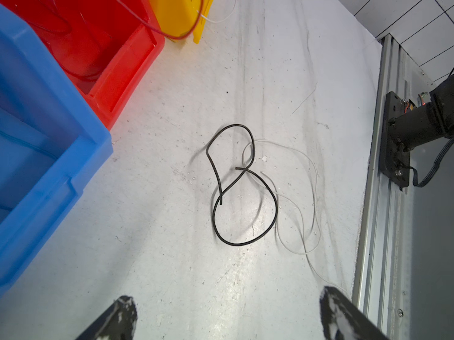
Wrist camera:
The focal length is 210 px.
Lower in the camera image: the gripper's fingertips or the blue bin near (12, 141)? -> the gripper's fingertips
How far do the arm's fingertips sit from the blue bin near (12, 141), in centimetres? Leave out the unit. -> 19.6
